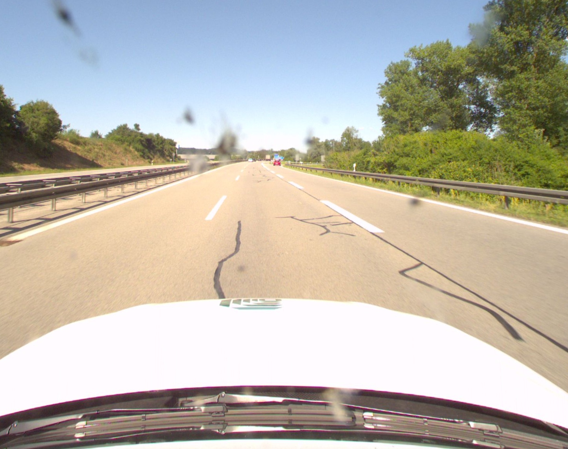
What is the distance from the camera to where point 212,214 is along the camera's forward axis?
33.9 feet

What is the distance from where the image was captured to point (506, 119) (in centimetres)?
6492

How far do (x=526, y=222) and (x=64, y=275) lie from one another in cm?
981

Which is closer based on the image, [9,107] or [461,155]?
[461,155]

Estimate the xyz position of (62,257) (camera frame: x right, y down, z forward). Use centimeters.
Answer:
(-350, 51, 584)

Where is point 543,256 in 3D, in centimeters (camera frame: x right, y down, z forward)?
(386, 41, 634)

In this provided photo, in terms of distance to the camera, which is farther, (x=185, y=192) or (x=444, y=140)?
(x=444, y=140)

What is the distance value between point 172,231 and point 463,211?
8.33m

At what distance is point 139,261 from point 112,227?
316 centimetres

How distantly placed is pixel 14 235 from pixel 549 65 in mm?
73538

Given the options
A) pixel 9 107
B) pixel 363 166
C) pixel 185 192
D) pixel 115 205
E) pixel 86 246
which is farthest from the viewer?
pixel 363 166

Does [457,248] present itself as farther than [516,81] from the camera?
No

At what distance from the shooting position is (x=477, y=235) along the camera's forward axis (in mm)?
7998

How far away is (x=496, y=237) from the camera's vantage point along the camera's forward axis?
25.3ft

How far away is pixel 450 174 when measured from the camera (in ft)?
107

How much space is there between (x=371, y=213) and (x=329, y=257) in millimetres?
5235

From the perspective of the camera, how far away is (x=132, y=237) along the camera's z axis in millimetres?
7337

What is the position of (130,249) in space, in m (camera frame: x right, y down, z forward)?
(-2.67, 0.42, 6.46)

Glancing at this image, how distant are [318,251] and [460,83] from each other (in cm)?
8609

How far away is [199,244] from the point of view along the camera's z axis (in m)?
6.89

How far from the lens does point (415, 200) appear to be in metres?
14.5

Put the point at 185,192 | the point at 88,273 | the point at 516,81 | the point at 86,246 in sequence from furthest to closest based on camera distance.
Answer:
the point at 516,81, the point at 185,192, the point at 86,246, the point at 88,273

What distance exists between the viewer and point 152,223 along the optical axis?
891 centimetres
